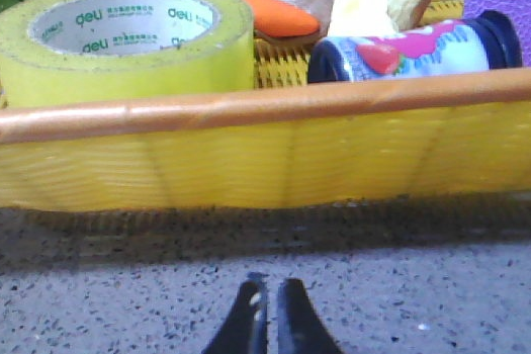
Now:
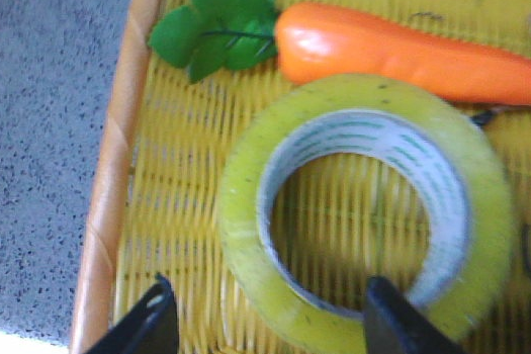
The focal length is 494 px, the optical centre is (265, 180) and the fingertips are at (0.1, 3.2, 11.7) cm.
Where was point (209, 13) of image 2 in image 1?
out of view
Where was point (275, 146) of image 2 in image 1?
[39, 11]
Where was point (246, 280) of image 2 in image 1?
[9, 47]
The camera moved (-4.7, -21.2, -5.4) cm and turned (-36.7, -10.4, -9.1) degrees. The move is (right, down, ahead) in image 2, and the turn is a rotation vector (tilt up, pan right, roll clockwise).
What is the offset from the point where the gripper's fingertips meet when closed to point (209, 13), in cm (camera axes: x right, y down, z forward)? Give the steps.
Same point in image 1: out of view, so can't triangulate
Depth by eye ≈ 22.3 cm
Right of the camera = (x - centre x) · depth / focal length = (209 - 265) · 22.3 / 494 = -2.5 cm
Down from the camera = (y - centre y) · depth / focal length = (13 - 180) · 22.3 / 494 = -7.5 cm
Offset = (right, down, depth) - fingertips = (-2.5, -7.5, 22.3) - (0.1, 3.2, 11.7) = (-2.6, -10.7, 10.6) cm
Is that point where the fingertips would close? no
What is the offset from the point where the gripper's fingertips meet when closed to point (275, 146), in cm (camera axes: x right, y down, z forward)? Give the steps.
Same point in image 1: (39, 11)
Lens distortion: small
With the camera's turn undone = (39, 11) rotated by (36.7, 10.4, 9.1) degrees = (111, -553)
Parallax in y = -553 - 146 = -699 px
Pixels from centre = -553 - 180 = -733 px
Depth = (focal length · move down - pixels from centre · move ahead) / parallax = (494 · (-21.2) - (-733) · (-5.4)) / (-699) = (-10472.8 - 3958.2) / (-699) = -14431 / (-699) = 20.6 cm
Right of the camera = (x - centre x) · depth / focal length = (275 - 265) · 20.6 / 494 = 0.4 cm
Down from the camera = (y - centre y) · depth / focal length = (146 - 180) · 20.6 / 494 = -1.4 cm
Offset = (right, down, depth) - fingertips = (0.4, -1.4, 20.6) - (0.1, 3.2, 11.7) = (0.3, -4.6, 8.9) cm
Is that point where the fingertips would close? no
